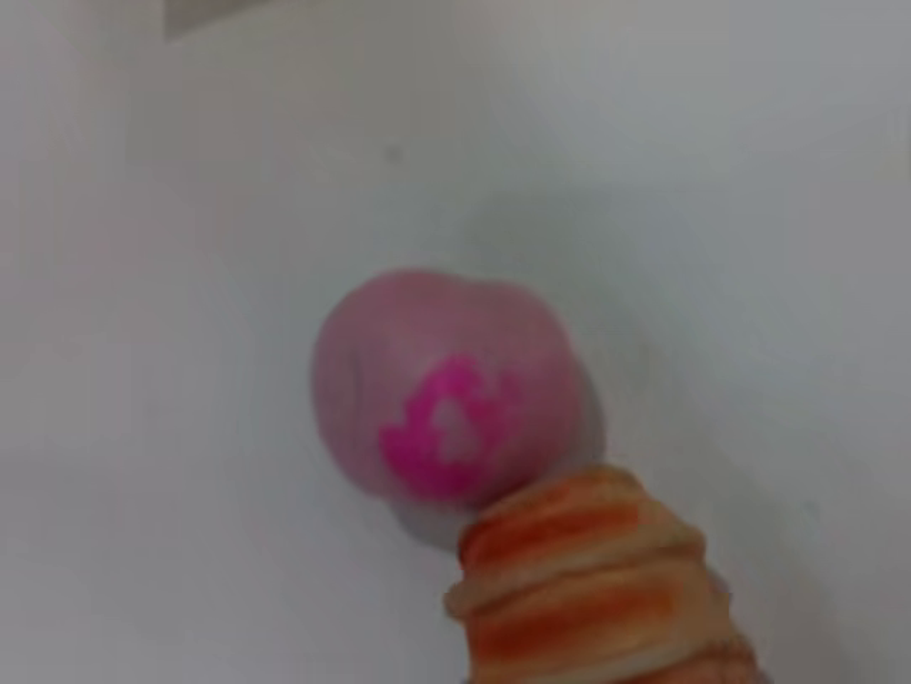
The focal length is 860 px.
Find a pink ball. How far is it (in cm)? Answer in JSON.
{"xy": [447, 392], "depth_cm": 17.9}
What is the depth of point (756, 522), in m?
0.20
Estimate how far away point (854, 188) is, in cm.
22.5
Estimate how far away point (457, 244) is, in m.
0.26
